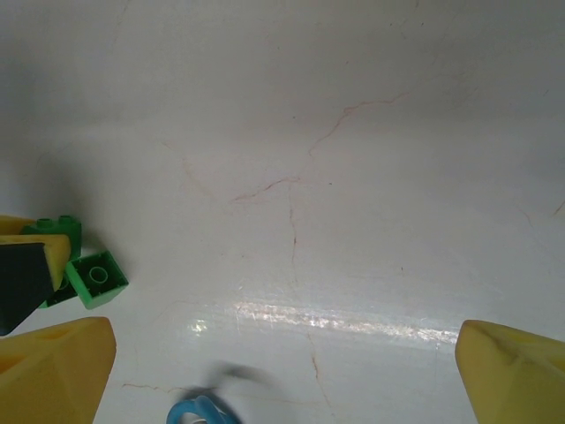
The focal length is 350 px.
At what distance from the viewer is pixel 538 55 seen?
0.469ft

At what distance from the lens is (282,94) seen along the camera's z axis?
0.620ft

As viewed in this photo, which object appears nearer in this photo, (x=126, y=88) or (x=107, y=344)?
(x=107, y=344)

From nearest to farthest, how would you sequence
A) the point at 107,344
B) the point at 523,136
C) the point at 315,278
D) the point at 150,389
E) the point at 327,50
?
the point at 107,344 → the point at 523,136 → the point at 327,50 → the point at 315,278 → the point at 150,389

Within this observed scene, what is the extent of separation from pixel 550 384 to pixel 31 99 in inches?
13.66

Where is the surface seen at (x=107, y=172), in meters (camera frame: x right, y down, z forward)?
(-0.126, -0.029, 0.250)

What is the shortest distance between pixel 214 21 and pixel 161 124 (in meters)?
0.07

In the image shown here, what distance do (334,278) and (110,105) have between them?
0.19m

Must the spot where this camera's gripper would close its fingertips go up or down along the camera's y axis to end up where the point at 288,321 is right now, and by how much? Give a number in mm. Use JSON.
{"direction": "down", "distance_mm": 32}

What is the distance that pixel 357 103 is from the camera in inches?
6.85

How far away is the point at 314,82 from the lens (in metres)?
0.18

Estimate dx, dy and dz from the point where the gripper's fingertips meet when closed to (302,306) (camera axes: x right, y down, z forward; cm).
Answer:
(1.1, 2.2, 10.8)

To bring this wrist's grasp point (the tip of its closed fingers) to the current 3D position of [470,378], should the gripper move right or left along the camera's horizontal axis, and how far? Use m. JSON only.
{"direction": "right", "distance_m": 0.048}

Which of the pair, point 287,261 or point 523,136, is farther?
point 287,261

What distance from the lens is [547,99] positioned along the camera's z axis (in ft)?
0.47

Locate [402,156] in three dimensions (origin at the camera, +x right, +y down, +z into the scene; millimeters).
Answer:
(59, -27, 169)

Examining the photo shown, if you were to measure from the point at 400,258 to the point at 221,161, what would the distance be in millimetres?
116

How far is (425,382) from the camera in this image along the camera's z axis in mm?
180

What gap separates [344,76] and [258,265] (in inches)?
4.58

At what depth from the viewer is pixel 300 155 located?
0.19m

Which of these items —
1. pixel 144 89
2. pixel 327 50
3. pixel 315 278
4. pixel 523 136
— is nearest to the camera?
pixel 523 136

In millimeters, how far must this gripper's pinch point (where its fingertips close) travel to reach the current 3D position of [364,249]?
100

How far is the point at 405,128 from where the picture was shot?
0.17 meters

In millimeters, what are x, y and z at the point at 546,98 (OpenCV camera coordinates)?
(111, -48, 144)

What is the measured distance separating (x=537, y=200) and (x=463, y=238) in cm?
3.4

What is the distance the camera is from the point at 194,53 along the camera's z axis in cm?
20.7

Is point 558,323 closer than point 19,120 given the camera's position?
Yes
